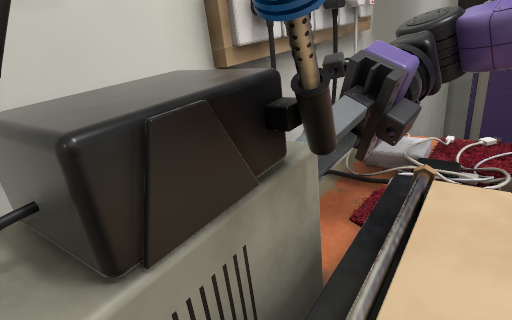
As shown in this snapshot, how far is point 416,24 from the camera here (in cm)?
36.6

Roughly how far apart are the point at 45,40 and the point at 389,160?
1.382 ft

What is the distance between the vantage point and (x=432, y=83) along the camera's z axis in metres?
0.335

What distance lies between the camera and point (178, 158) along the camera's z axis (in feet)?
0.354

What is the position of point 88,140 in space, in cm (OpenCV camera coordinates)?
(-4.6, -0.5, 8.7)

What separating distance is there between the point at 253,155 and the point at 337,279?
98mm

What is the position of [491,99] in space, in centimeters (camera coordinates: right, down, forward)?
(73.8, -19.0, 100.3)

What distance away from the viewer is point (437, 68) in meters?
0.339

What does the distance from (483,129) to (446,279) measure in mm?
1124

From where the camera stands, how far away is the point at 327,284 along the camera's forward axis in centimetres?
18.8

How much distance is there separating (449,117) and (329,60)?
2157 millimetres

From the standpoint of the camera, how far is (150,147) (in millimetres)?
99

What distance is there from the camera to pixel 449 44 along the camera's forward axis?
1.163 feet

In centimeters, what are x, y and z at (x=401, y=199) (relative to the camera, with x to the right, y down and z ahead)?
(11.9, 3.2, 26.2)

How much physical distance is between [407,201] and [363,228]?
0.124ft

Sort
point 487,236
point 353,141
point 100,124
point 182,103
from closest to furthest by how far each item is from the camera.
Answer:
1. point 100,124
2. point 182,103
3. point 487,236
4. point 353,141

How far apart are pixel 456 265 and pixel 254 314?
10.1 cm

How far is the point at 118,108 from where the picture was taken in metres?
0.108

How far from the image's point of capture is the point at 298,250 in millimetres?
194

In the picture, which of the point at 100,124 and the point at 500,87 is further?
the point at 500,87

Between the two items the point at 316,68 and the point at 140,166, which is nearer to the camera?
the point at 140,166

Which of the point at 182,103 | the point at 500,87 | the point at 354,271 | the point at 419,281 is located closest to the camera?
the point at 182,103
